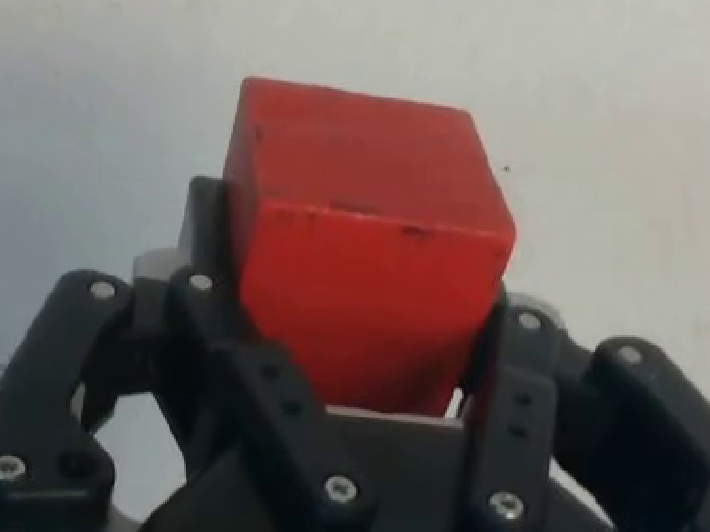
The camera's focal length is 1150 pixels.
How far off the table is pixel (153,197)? roughly 0 millimeters
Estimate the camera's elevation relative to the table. roughly 408 millimeters
